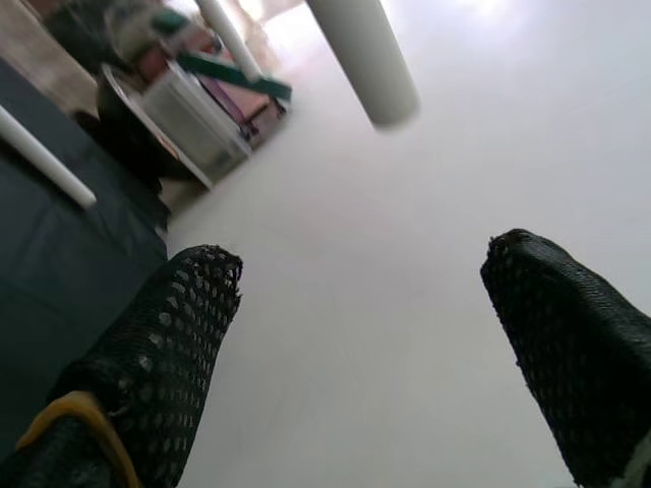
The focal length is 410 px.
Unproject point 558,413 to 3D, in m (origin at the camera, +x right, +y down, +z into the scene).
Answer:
(0.041, 0.031, 0.072)

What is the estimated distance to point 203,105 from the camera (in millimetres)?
964

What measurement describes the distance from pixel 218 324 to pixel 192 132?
0.996m

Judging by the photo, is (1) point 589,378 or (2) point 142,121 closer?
(1) point 589,378

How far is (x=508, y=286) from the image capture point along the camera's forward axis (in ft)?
0.286

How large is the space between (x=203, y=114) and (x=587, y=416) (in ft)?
3.360

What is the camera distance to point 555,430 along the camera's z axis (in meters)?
0.073

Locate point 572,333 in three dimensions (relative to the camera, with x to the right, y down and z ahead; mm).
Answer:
(41, 16, 68)

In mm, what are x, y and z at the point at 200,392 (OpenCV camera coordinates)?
(-22, 29, 75)

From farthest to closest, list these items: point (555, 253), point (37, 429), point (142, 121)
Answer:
1. point (142, 121)
2. point (555, 253)
3. point (37, 429)

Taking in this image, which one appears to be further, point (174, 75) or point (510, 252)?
point (174, 75)

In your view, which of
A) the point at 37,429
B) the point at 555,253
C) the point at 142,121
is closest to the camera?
the point at 37,429

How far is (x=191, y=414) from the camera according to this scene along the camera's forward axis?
2.79 inches

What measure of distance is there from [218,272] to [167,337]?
2.5cm

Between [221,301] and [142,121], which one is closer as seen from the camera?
[221,301]

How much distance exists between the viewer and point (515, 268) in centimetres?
8.4

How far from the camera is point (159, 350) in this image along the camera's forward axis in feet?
0.211

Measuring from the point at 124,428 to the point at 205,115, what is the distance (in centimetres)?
100.9

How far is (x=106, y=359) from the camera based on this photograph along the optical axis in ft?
0.197

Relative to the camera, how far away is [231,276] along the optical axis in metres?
0.096

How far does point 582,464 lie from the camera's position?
67 millimetres

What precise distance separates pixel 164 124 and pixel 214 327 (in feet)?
3.260

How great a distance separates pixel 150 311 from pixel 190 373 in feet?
0.043
